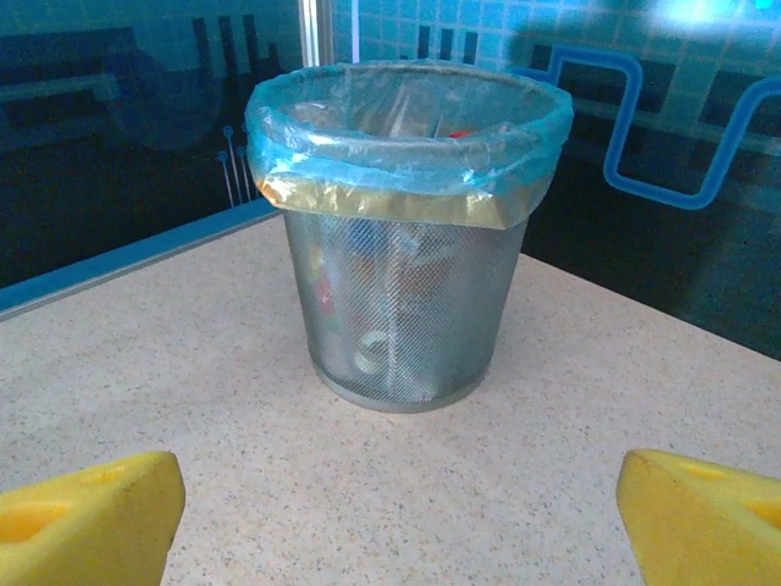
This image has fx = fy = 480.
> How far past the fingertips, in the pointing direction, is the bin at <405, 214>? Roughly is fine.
The remaining forward travel before the fingers are even with the bin at <405, 214> is 25 cm.
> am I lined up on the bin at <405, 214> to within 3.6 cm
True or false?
true
